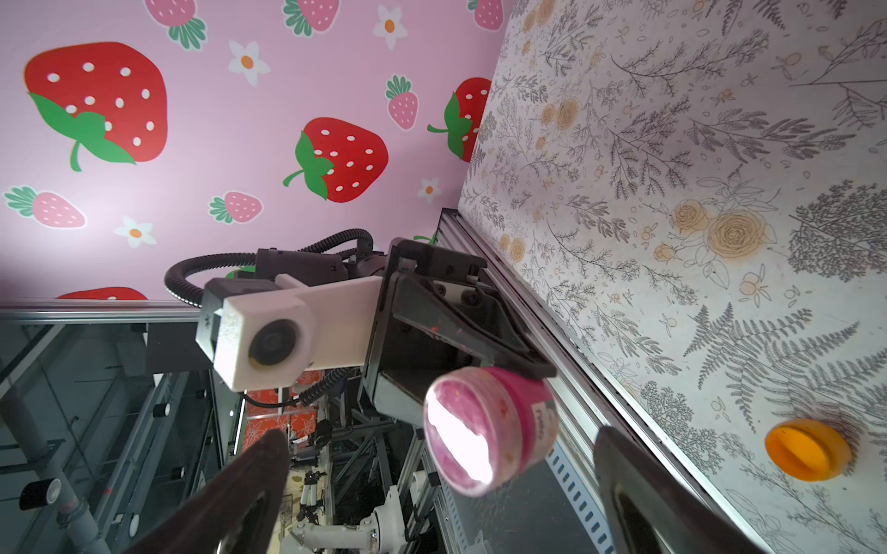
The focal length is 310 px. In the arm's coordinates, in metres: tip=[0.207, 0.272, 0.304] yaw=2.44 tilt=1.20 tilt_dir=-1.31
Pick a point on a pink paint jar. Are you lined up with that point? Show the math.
Pink paint jar: pixel (491, 414)
Spot straight below the gripper: (450, 446)
Offset right in the image ≈ 0.012 m
Offset up in the image ≈ 0.012 m
Image right, in the arm's axes = (cos(yaw), sin(yaw)) = (cos(2.44), sin(2.44)) = (-0.764, 0.645)
Image up, in the arm's axes = (-sin(yaw), cos(yaw)) = (-0.645, -0.764)
Move = offset right × image right + offset up × image up = 0.012 × (-0.764, 0.645) + 0.012 × (-0.645, -0.764) = (-0.017, -0.001) m
New position = tip + move = (0.207, 0.272) + (-0.017, -0.001) = (0.190, 0.271) m
Length of the move = √((-0.017)² + (-0.001)²) = 0.017 m
Lined up (within 0.02 m)? 0.017 < 0.02, so yes
